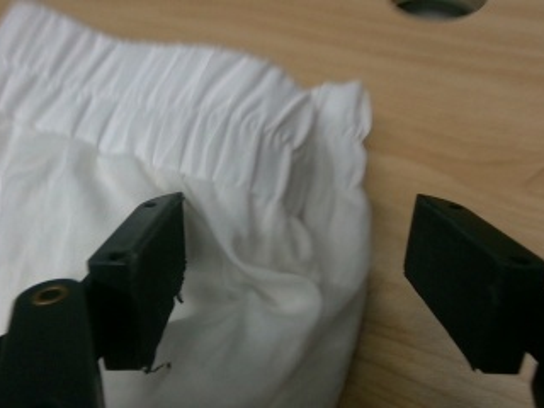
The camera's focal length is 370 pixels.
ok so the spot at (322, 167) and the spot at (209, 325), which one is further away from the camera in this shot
spot at (322, 167)

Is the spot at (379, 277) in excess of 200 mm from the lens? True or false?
false

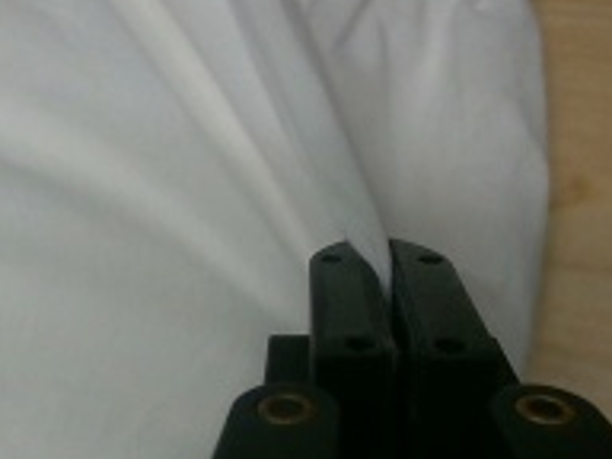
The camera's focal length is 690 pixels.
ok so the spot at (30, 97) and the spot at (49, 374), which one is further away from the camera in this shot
spot at (30, 97)

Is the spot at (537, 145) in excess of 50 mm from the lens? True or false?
true

